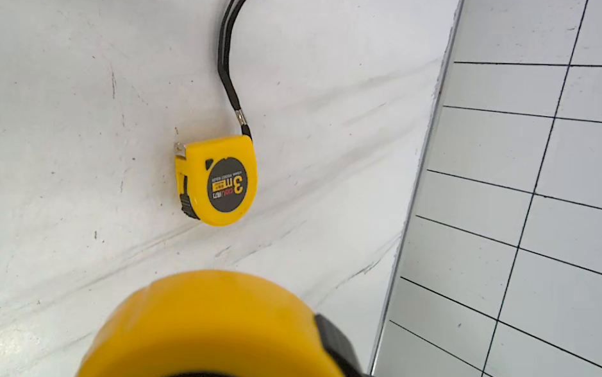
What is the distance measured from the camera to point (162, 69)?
255 millimetres

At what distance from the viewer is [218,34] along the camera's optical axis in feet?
0.929

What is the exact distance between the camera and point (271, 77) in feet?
1.091

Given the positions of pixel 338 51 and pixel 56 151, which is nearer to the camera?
pixel 56 151

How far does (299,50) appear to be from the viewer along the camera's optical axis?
350 millimetres

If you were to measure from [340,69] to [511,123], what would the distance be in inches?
10.88

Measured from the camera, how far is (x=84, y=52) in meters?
0.215

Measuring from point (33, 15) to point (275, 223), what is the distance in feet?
0.791

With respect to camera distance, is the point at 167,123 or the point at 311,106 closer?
the point at 167,123

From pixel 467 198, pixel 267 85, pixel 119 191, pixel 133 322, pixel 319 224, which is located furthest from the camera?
pixel 467 198

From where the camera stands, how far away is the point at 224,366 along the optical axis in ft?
0.243

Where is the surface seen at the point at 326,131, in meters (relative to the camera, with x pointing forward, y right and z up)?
(0.402, 0.019, 0.048)

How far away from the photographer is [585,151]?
0.543 m

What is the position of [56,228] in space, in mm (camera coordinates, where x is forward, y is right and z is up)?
(224, -140, -22)

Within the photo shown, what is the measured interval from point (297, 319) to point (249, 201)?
0.222m

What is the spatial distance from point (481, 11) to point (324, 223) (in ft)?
1.148

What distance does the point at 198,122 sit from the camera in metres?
0.288

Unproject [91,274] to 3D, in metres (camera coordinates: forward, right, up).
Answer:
(0.250, -0.130, -0.051)

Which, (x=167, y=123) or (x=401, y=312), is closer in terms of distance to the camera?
(x=167, y=123)

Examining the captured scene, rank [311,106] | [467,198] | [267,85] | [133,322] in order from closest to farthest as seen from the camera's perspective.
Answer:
[133,322], [267,85], [311,106], [467,198]

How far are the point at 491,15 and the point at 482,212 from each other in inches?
8.92

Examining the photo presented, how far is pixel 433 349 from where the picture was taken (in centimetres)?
61.7

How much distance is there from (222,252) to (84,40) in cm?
18.0
